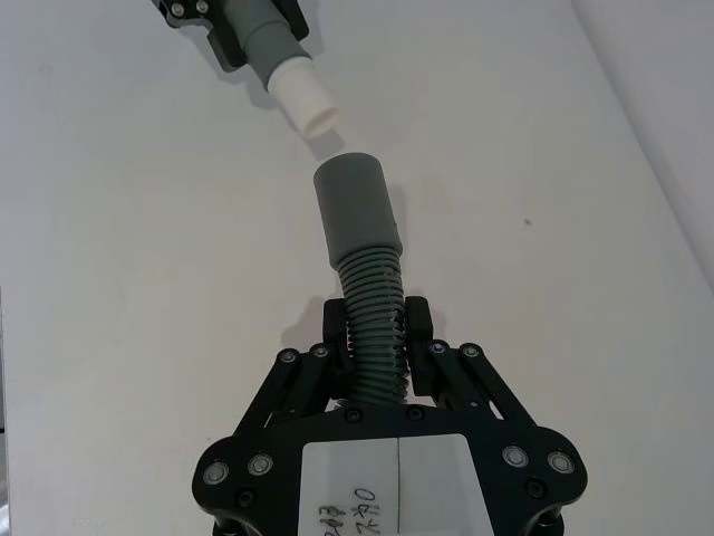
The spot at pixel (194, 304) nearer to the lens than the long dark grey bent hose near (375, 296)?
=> No
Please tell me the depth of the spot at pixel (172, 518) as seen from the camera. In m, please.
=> 0.202 m
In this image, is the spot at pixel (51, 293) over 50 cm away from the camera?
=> No
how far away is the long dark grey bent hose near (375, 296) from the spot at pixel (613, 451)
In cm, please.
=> 21.1 cm
